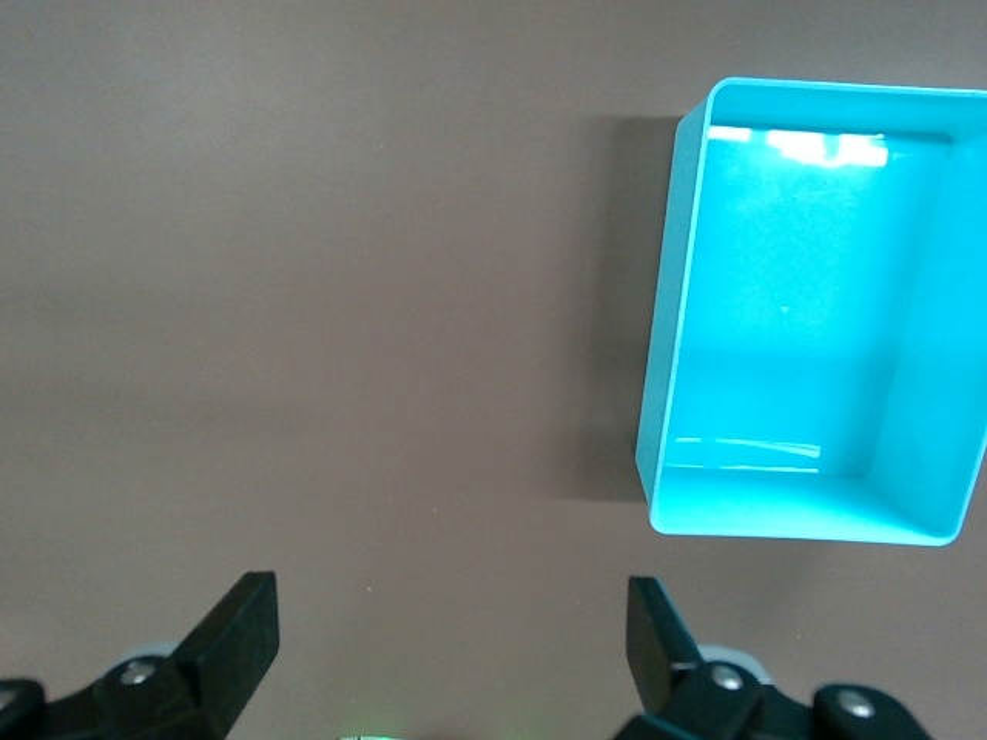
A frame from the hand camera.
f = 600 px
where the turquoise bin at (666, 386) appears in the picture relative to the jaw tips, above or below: Above.
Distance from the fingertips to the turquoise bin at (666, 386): 0.30 m.
